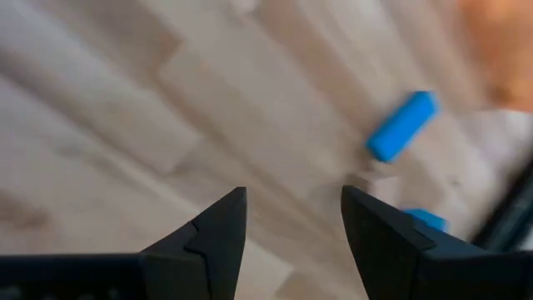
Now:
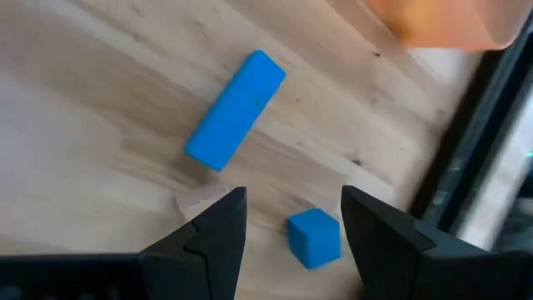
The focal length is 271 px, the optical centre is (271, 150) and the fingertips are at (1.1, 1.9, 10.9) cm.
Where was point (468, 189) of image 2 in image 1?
[523, 224]
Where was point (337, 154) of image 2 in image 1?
[444, 173]
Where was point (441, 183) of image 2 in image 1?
[505, 215]
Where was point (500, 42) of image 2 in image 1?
out of view
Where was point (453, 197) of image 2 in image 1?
[513, 229]
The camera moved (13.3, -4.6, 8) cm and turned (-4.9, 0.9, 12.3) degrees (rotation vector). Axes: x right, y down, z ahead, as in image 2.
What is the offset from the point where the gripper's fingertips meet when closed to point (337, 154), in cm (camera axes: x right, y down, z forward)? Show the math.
Same point in image 1: (444, 173)
Lens distortion: small
With the camera's turn undone = (444, 173) rotated by (4.9, -0.9, -12.3) degrees = (437, 113)
Parallax in x = 437 - 337 = 100 px
Pixels from centre = 437 - 271 = 166 px
Depth = (focal length · move right - pixels from centre · move ahead) / parallax = (271 · 13.3 - 166 · 8) / 100 = (3604.3 - 1328) / 100 = 2276.3 / 100 = 22.8 cm
Right of the camera = (x - centre x) · depth / focal length = (337 - 271) · 22.8 / 271 = 5.6 cm
Down from the camera = (y - centre y) · depth / focal length = (154 - 150) · 22.8 / 271 = 0.3 cm
Offset = (right, down, depth) - fingertips = (5.6, 0.3, 22.8) - (1.1, 1.9, 10.9) = (4.5, -1.6, 11.9) cm
Would the fingertips close on that exact spot? no
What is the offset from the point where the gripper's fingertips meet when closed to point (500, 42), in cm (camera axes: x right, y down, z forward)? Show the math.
Same point in image 1: out of view, so can't triangulate
Estimated depth ≈ 18.1 cm
Right of the camera ≈ 15.5 cm
Down from the camera ≈ -7.3 cm
Offset = (right, down, depth) - fingertips = (15.5, -7.3, 18.1) - (1.1, 1.9, 10.9) = (14.4, -9.2, 7.2) cm
Would the fingertips close on that exact spot? no
